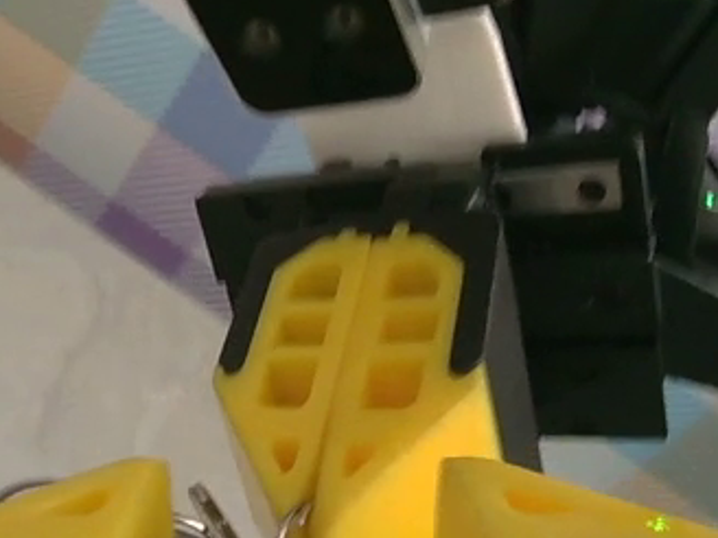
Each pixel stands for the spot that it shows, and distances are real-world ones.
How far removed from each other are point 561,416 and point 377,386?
0.222 ft

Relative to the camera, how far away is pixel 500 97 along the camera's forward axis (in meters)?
0.19

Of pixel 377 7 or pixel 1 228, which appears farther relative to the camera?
pixel 1 228

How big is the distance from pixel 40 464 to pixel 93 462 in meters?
0.04

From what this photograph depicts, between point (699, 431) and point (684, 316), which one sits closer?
point (684, 316)

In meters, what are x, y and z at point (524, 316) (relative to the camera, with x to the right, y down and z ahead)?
(0.037, 0.010, 0.200)

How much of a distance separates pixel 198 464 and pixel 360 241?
0.47 m

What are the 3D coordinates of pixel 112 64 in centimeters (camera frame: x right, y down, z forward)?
(-21.1, -17.5, 71.1)

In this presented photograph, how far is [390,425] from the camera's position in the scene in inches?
5.59

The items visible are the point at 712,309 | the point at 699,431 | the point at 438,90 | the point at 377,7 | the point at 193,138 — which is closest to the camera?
the point at 377,7

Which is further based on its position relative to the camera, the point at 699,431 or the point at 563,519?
the point at 699,431

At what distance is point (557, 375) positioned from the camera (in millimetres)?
200

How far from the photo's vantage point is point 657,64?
241 mm

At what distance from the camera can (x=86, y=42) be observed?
70.6 cm

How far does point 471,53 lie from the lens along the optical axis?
0.598 ft

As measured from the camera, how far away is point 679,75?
0.809ft

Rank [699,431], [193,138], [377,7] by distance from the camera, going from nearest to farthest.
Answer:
[377,7] < [193,138] < [699,431]

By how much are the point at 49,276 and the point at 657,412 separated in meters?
0.54

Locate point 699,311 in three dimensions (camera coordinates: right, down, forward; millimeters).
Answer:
(100, 12, 263)

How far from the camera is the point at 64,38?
0.71 m

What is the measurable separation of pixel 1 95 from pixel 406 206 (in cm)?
67.0

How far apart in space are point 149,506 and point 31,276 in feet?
1.94

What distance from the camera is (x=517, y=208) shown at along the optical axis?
0.20m
